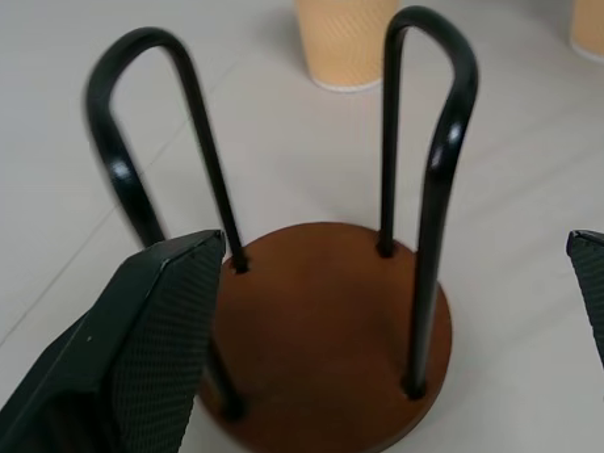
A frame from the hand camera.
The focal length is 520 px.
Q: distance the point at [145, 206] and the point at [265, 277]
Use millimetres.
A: 123 millimetres
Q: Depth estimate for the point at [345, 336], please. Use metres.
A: 0.203 metres
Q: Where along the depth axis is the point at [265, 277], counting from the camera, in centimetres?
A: 22.6 centimetres
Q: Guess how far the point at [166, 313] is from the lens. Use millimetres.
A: 77 millimetres
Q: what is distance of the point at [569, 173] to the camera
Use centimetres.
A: 25.8 centimetres
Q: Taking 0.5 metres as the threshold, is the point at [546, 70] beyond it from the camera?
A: no
